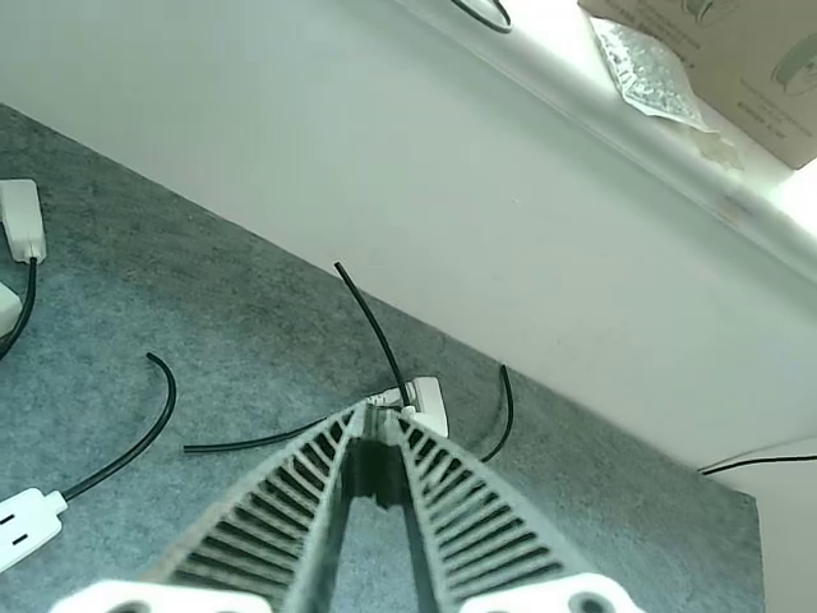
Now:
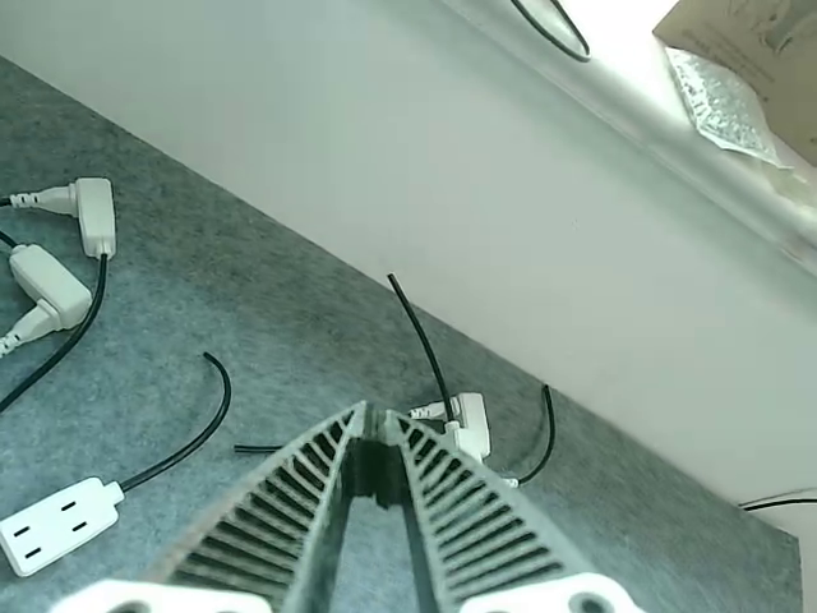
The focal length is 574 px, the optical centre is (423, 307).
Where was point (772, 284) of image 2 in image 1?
[710, 249]
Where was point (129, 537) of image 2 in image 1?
[76, 546]
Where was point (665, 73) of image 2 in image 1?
[591, 43]
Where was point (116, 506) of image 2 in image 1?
[60, 516]
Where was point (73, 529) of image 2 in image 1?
[13, 542]
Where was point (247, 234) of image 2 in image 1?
[186, 230]
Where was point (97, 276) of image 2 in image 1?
[27, 281]
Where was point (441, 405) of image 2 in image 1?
[396, 391]
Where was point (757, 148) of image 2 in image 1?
[683, 114]
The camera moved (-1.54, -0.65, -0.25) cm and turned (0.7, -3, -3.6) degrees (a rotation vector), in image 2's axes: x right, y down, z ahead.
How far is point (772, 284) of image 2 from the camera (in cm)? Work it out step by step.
Same point in image 1: (710, 249)
Lens distortion: small
Without the rotation = (710, 249) rotated by (-0.7, 3, 3.6) degrees = (751, 274)
Parallax in x = 751 - 772 = -21 px
Pixels from centre = 751 - 423 = 328 px
Depth = (focal length * move right - pixels from centre * move ahead) / parallax = (574 * (-1.54) - 328 * (-0.25)) / (-21) = (-883.96 - (-82)) / (-21) = -801.96 / (-21) = 38.2 cm
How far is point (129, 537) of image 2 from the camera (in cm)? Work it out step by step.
Same point in image 1: (76, 546)
Lens distortion: small
Without the rotation = (76, 546) rotated by (-0.7, 3, 3.6) degrees = (100, 526)
Parallax in x = 100 - 129 = -29 px
Pixels from centre = 100 - 423 = -323 px
Depth = (focal length * move right - pixels from centre * move ahead) / parallax = (574 * (-1.54) - (-323) * (-0.25)) / (-29) = (-883.96 - 80.75) / (-29) = -964.71 / (-29) = 33.3 cm
